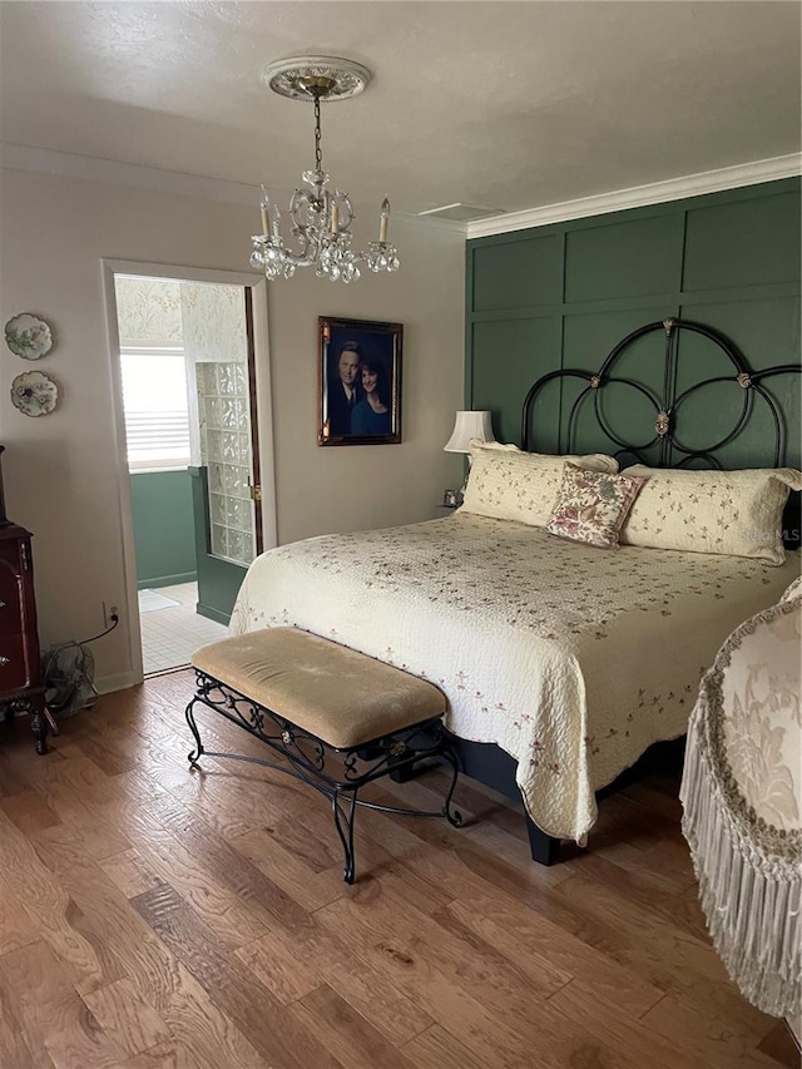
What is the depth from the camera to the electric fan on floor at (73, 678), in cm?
366.8
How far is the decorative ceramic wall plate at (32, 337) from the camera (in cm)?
347.2
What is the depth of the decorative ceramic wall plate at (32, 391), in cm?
351.6
